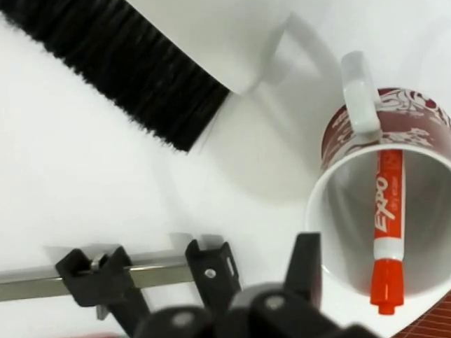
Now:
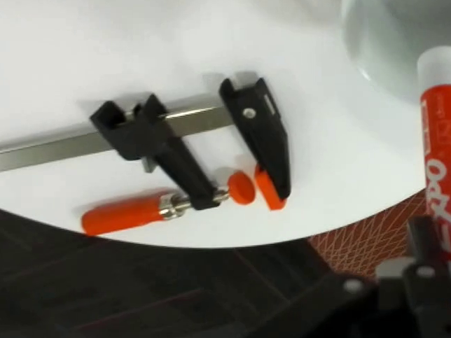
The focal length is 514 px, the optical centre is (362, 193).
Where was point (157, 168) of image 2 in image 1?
[109, 316]
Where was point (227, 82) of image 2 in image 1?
[193, 243]
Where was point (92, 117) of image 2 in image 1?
[57, 264]
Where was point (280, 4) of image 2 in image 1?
[252, 184]
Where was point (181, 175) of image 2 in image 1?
[131, 324]
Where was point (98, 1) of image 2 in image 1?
[88, 166]
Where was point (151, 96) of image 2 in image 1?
[119, 249]
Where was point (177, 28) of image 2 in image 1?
[156, 194]
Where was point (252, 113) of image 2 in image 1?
[213, 274]
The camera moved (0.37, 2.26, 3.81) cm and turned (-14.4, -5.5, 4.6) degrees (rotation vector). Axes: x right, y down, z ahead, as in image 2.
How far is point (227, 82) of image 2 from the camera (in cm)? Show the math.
Match in image 1: (193, 243)
Lens distortion: small
Without the rotation = (193, 243) rotated by (14.4, 5.5, -4.6) degrees = (245, 125)
Parallax in y = 125 - 82 = 43 px
Pixels from centre = 125 - 193 = -68 px
Depth = (focal length · move down - pixels from centre · move ahead) / parallax = (514 · 2.26 - (-68) · 3.81) / 43 = (1161.64 - (-259.08)) / 43 = 1420.72 / 43 = 33.0 cm
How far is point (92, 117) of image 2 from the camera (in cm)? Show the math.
Match in image 1: (57, 264)
Lens distortion: small
Without the rotation = (57, 264) rotated by (14.4, 5.5, -4.6) degrees = (124, 155)
Parallax in y = 155 - 117 = 38 px
Pixels from centre = 155 - 193 = -38 px
Depth = (focal length · move down - pixels from centre · move ahead) / parallax = (514 · 2.26 - (-38) · 3.81) / 38 = (1161.64 - (-144.78)) / 38 = 1306.42 / 38 = 34.4 cm
